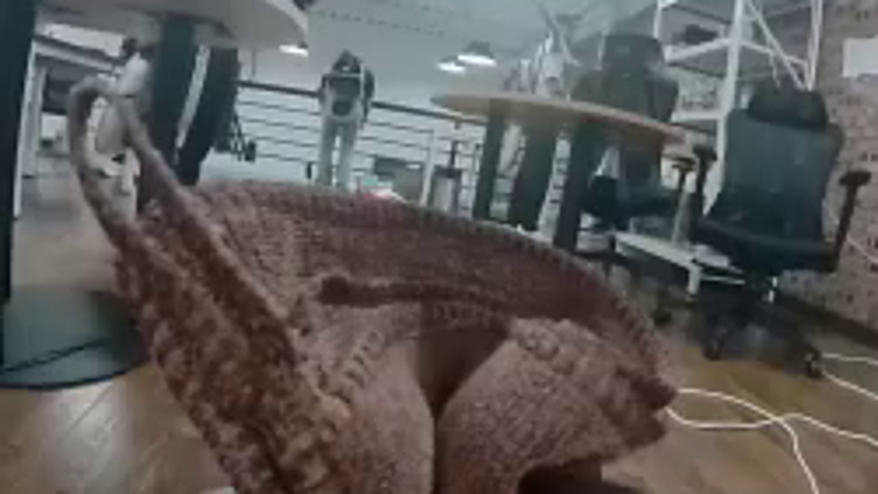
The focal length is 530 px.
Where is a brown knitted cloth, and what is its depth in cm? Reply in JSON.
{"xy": [372, 362], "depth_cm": 8.5}
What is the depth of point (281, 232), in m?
0.089
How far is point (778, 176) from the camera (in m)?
1.903
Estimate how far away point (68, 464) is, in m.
0.596
